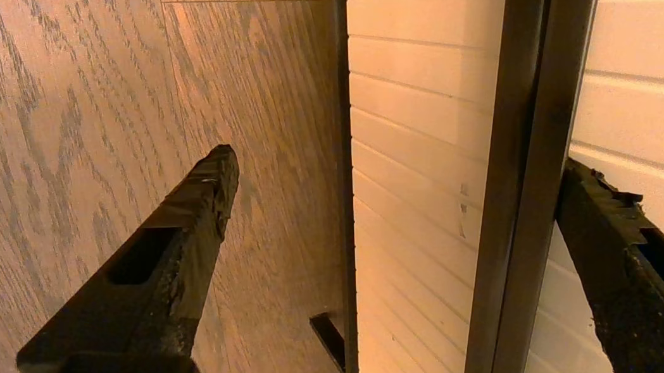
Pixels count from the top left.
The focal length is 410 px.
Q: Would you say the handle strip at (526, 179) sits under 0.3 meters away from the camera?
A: yes
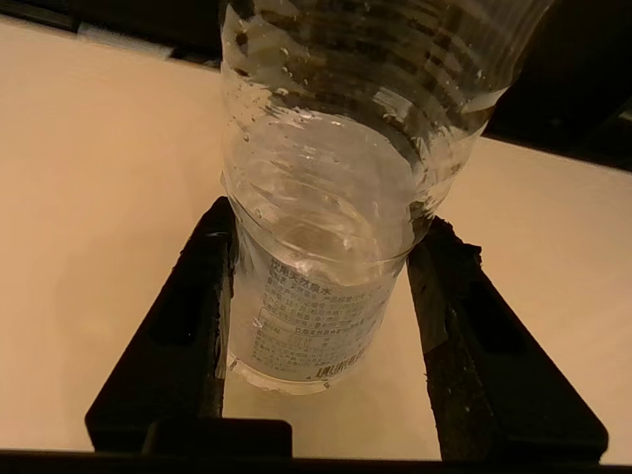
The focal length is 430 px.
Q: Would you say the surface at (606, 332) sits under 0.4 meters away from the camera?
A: yes
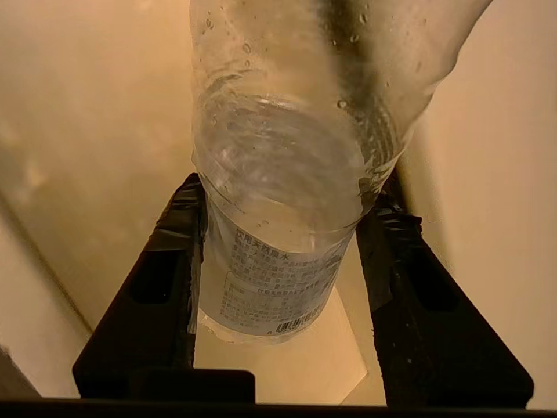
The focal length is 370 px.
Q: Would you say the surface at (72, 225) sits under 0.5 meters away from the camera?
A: yes
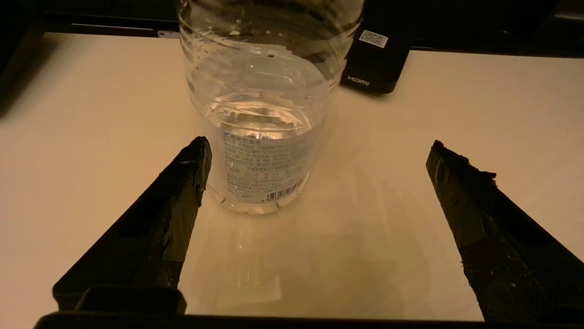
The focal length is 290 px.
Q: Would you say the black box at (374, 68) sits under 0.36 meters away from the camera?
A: yes
